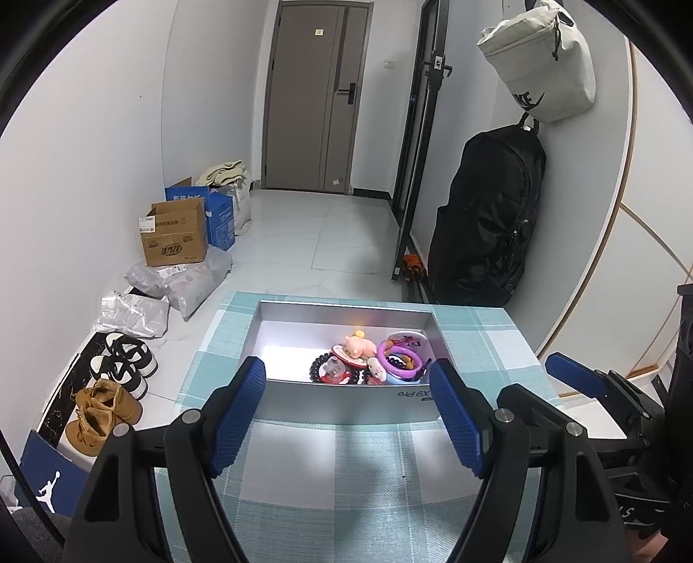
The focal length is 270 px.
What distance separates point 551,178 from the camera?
0.393 meters

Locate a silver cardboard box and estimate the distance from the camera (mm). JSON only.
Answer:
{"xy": [347, 405], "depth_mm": 201}

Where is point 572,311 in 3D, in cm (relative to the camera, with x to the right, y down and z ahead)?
(44.6, 3.1, 38.4)

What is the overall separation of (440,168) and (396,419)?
3.864 feet

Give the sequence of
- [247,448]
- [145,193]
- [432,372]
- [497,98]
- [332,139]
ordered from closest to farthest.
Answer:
[432,372] < [247,448] < [497,98] < [145,193] < [332,139]

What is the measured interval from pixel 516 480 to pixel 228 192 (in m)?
1.480

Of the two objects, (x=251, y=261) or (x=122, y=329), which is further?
(x=251, y=261)

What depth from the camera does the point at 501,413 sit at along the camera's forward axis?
0.228 ft

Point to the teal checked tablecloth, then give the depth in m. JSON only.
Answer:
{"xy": [347, 468], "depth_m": 0.187}

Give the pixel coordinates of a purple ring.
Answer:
[399,362]

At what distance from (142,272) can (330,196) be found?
181.1cm

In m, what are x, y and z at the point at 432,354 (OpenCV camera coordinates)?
(0.088, 0.061, 0.260)

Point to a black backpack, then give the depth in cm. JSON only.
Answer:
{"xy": [490, 217], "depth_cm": 44.8}

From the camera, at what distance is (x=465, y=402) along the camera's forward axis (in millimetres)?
79

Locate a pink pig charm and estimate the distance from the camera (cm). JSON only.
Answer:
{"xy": [360, 344], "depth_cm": 26.7}

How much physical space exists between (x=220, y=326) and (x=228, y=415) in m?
0.255

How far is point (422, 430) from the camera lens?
0.729ft

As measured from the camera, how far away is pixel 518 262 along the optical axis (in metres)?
0.479

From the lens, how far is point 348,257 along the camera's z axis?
1.386m

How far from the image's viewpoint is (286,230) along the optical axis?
1.595 metres

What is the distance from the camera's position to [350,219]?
1.863 meters

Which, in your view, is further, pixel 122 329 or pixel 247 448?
pixel 122 329
